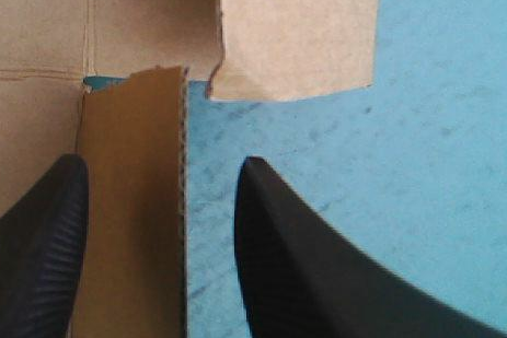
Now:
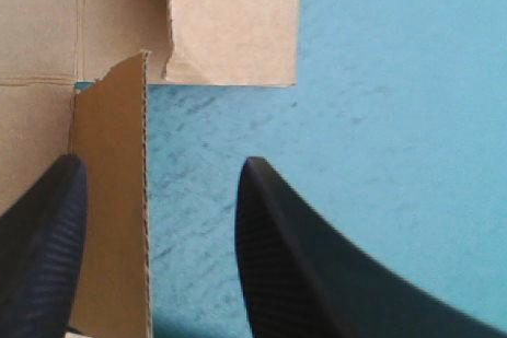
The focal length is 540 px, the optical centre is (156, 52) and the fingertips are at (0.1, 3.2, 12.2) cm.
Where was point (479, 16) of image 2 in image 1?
out of view
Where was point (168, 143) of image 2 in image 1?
[202, 156]
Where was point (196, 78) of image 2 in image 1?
[254, 94]
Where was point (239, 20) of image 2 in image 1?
[311, 7]
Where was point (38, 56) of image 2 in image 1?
[37, 42]
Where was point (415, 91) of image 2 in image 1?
out of view
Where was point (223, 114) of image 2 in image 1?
[276, 120]
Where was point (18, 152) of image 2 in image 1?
[9, 168]
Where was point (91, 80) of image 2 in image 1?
[106, 77]
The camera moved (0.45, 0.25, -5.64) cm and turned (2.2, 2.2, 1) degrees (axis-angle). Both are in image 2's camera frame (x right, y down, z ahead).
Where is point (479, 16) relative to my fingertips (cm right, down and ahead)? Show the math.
Match in image 1: out of view, so can't triangulate
Depth ≈ 27.7 cm
Right of the camera ≈ 16.4 cm
Down from the camera ≈ -1.8 cm
Offset = (right, down, depth) − fingertips = (16.4, -1.8, 27.7) − (0.1, 3.2, 12.2) = (16.3, -5.0, 15.5) cm
Between the fingers? no
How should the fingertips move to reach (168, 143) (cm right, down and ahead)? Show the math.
Match in image 1: (202, 156)
Lens distortion: small
Without the rotation = (202, 156) rotated by (-2.2, -2.2, -1) degrees = (183, 177)
Disparity in y = 177 − 143 = 34 px
Pixels from centre = 177 − 52 = 125 px
Depth = (focal length × move down − pixels from centre × move ahead) ÷ disparity = (540 × 0.25 − 125 × (-5.64)) ÷ 34 = (135 − (-705)) ÷ 34 = 840 ÷ 34 = 24.7 cm
Right of the camera = (x − centre x) × depth ÷ focal length = (168 − 156) × 24.7 ÷ 540 = 0.5 cm
Down from the camera = (y − centre y) × depth ÷ focal length = (143 − 52) × 24.7 ÷ 540 = 4.2 cm
Offset = (right, down, depth) − fingertips = (0.5, 4.2, 24.7) − (0.1, 3.2, 12.2) = (0.4, 1.0, 12.5) cm
Between the fingers? no
